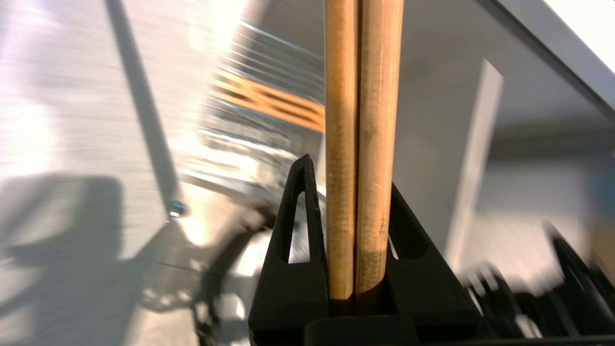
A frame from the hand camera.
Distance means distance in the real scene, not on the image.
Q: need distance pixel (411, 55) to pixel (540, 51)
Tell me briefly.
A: Somewhere around 195 millimeters.
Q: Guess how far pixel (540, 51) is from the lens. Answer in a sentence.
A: I'd say 465 millimeters.
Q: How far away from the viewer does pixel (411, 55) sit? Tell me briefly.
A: 572 millimeters or so.
